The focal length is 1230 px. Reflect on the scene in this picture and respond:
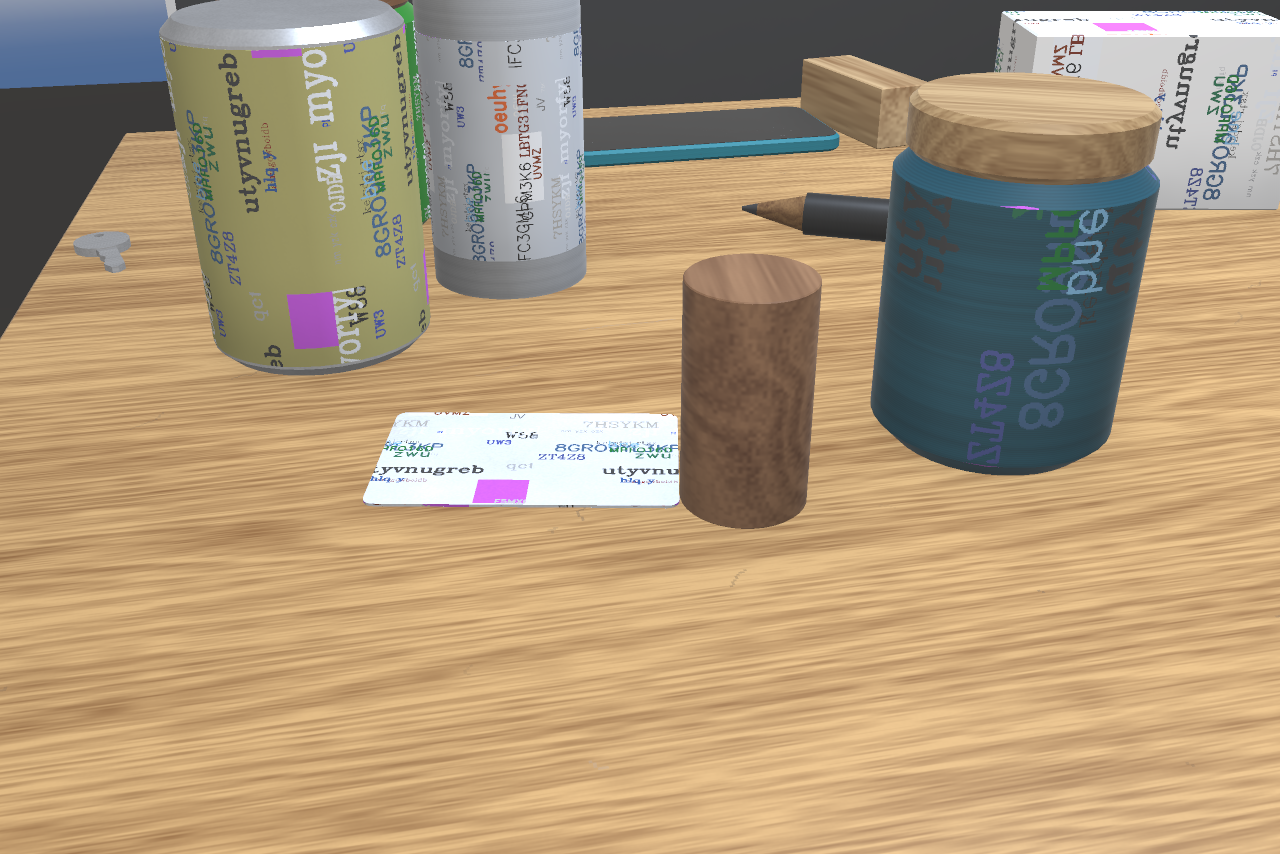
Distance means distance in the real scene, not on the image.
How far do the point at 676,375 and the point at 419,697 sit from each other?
0.171m

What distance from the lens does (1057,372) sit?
32.4cm

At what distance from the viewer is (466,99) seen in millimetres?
430

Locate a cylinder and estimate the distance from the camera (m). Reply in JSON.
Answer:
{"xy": [747, 388], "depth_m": 0.302}

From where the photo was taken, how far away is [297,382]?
1.312 ft

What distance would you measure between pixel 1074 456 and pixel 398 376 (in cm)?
21.1

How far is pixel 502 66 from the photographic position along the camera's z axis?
0.423 metres

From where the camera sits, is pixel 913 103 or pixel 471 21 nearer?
pixel 913 103

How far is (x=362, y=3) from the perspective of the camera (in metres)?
0.394

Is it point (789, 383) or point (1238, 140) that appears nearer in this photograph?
point (789, 383)

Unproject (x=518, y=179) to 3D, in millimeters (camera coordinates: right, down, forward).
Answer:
(-44, -89, 443)

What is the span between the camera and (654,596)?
29.5 cm

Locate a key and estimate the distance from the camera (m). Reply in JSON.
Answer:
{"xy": [104, 248], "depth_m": 0.505}

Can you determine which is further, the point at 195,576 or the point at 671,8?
the point at 671,8

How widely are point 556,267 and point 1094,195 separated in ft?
0.708

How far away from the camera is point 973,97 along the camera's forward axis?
1.061ft

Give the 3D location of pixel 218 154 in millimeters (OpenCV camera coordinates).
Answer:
(-127, -82, 369)

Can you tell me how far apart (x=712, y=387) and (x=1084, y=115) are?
0.377 ft

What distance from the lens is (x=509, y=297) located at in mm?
463
